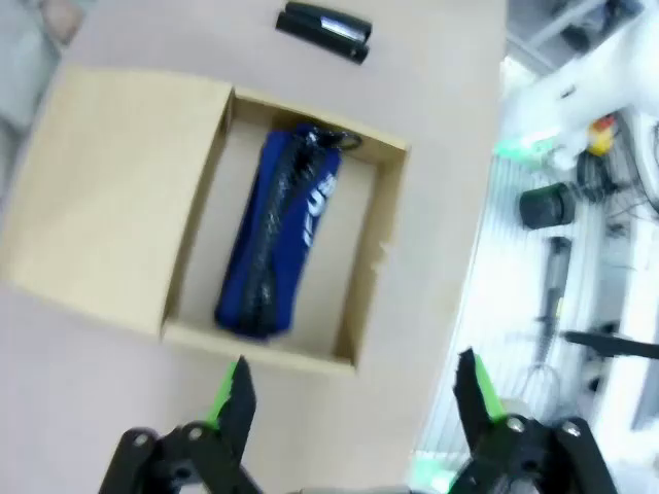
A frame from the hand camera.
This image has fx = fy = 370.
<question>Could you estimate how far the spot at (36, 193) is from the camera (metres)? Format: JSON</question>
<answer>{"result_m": 0.279}</answer>
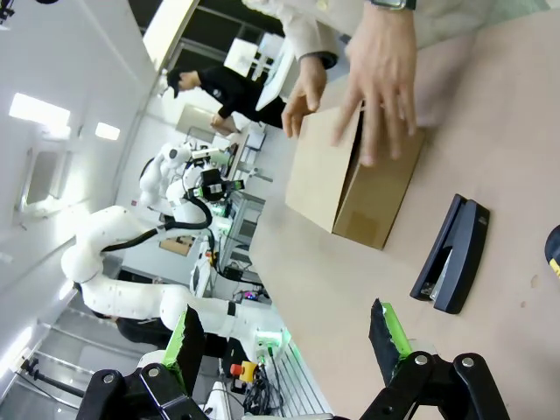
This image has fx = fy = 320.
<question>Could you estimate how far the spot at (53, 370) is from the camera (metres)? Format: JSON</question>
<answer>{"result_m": 2.482}</answer>
